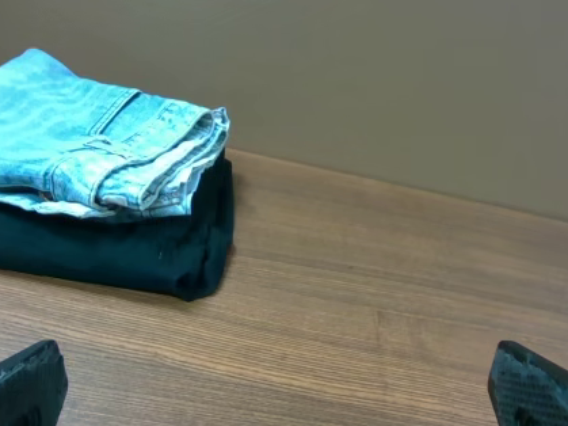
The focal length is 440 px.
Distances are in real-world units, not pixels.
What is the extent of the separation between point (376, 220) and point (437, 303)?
0.141 metres

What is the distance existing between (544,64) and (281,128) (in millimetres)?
337

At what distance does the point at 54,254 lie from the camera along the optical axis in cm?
32.9

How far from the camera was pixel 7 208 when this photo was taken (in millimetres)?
347

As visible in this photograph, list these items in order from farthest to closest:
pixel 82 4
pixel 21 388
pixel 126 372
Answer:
1. pixel 82 4
2. pixel 126 372
3. pixel 21 388

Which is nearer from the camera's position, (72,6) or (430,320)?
(430,320)

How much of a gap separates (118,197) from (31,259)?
0.081m

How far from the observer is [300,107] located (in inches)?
23.29

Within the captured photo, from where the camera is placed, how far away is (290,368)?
31.6cm

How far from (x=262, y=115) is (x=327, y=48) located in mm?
124

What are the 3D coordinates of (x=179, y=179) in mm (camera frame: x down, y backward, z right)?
(-28, -370, -88)

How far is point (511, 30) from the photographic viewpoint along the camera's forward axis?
0.517 meters

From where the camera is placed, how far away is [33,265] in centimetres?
33.2

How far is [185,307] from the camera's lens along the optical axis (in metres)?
0.346

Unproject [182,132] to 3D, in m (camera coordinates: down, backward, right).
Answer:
(-0.076, -0.413, -0.096)

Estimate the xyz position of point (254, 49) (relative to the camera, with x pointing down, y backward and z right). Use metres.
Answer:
(-0.208, -0.557, -0.038)

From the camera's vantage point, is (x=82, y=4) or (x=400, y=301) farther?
(x=82, y=4)

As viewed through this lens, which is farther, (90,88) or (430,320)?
(90,88)

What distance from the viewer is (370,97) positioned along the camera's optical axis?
22.61 inches

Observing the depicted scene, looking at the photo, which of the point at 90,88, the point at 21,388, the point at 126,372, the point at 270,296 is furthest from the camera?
the point at 90,88

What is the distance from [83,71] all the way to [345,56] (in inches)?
13.90

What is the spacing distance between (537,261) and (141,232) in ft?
1.484

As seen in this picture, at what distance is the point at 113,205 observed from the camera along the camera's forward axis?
334 mm
